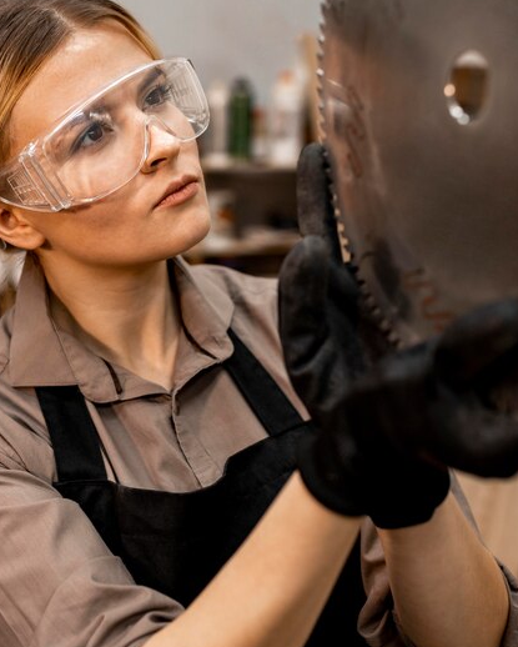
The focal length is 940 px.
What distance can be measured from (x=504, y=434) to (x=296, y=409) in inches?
25.8

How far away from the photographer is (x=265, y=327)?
1472 millimetres

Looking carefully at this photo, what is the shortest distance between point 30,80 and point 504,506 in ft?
5.80

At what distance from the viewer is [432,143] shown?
0.83 m

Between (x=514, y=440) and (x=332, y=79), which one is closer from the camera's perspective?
(x=514, y=440)

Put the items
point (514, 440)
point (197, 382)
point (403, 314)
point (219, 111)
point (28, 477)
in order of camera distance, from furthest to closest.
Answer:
point (219, 111), point (197, 382), point (28, 477), point (403, 314), point (514, 440)

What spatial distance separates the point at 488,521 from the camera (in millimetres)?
2532

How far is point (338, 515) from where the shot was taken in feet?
2.91

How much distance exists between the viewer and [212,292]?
1.48 meters

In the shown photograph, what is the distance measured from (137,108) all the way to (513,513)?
5.45ft

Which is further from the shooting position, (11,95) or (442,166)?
(11,95)

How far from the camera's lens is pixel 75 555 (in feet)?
3.60

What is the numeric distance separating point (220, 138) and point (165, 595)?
295cm

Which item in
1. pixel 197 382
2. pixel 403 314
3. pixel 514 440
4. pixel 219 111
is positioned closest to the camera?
pixel 514 440

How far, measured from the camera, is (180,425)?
4.35 ft

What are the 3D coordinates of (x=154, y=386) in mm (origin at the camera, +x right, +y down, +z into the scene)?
(-149, 89, 1332)

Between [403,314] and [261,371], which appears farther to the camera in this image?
[261,371]

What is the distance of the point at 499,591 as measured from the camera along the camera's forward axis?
1.19 m

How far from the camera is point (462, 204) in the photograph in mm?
815

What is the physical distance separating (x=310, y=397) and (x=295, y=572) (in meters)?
0.17

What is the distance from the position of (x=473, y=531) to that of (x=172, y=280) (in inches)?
23.7

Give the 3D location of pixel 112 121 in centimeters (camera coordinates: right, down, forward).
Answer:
(-19, -27, 125)

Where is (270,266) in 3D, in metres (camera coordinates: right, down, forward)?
(0.05, -0.25, 4.18)
